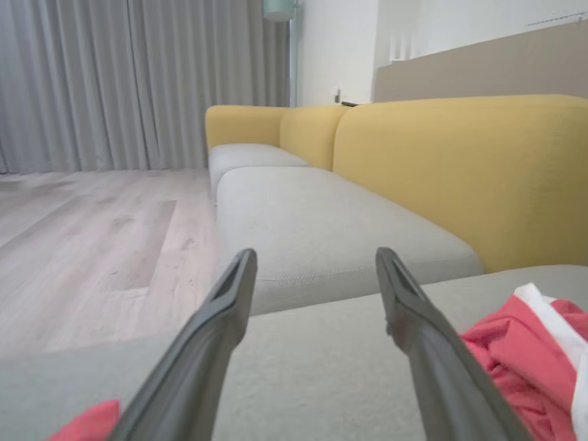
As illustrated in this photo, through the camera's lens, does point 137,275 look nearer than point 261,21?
Yes

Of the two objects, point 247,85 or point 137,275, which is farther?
point 247,85

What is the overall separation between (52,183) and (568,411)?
333.3 centimetres

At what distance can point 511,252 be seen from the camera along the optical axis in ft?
2.12

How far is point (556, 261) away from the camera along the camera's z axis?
646mm

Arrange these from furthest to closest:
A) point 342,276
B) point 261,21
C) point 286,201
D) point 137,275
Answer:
1. point 261,21
2. point 137,275
3. point 286,201
4. point 342,276

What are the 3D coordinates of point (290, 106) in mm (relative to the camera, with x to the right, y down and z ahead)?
(-32, -1284, 3452)

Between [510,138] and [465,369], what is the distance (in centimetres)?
76.6

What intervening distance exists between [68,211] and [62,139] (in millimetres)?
1563

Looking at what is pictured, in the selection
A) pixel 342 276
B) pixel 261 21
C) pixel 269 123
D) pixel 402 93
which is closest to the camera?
pixel 342 276

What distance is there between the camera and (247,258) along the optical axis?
0.328 ft

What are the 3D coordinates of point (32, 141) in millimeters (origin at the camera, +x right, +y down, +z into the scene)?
(-2474, -751, 2939)

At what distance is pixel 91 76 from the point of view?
292.9 cm

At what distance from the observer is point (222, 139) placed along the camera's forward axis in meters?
2.66

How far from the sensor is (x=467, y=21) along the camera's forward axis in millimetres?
1377

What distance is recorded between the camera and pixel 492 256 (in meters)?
0.68

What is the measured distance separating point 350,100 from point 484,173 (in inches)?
59.06

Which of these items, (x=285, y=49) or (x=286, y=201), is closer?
(x=286, y=201)

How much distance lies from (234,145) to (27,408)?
229.3cm

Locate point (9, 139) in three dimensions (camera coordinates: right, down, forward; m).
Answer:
(-2.651, -0.752, 2.887)

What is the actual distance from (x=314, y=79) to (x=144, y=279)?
87.07 inches

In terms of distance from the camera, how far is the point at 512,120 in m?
0.65

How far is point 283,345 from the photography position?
11.98 inches
